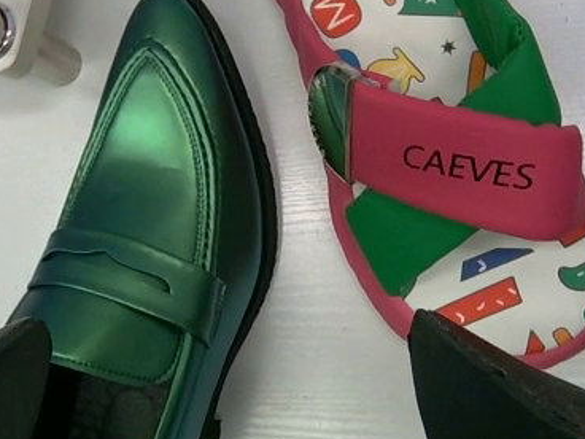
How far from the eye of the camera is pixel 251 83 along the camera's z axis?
345 mm

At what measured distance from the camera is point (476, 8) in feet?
0.865

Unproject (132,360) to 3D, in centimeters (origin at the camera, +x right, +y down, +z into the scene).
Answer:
(-6.9, 6.1, 26.6)

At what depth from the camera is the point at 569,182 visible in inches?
9.11

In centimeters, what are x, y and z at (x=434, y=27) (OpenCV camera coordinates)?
(6.3, -8.5, 28.7)

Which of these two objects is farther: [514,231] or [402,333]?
[402,333]

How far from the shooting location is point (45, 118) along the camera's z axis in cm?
37.2

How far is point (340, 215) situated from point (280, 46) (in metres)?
0.103

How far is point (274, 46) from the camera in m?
0.343

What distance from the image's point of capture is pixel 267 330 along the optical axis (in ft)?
1.105

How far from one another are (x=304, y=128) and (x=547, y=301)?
5.79 inches

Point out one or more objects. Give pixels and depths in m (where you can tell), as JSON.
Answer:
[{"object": "glossy dark green loafer", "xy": [137, 263], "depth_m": 0.278}, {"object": "red flip-flop", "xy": [437, 102]}]

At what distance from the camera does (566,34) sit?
31.2 cm

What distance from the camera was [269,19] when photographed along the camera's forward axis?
0.344 meters

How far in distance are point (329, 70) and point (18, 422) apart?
179mm

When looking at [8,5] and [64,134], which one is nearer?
[8,5]

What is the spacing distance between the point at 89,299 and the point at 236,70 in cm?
13.6
